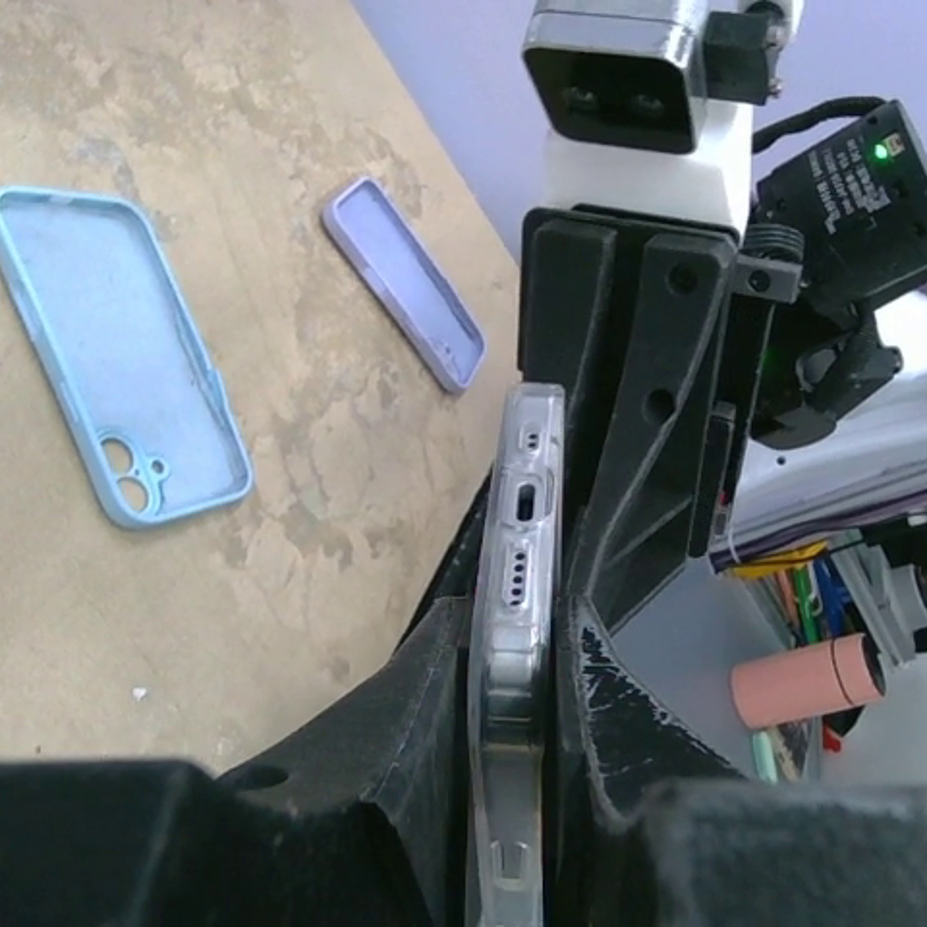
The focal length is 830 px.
<question>The length of the light blue case near x=76, y=246 is what, in inches?</question>
<answer>6.1</answer>
<question>Please report the distance between the lens and the phone near x=506, y=696. I need it in inches.</question>
<answer>4.3</answer>
<question>From the camera's point of view, which is nearer: the lilac case near x=371, y=232 or the light blue case near x=76, y=246?</question>
<answer>light blue case</answer>
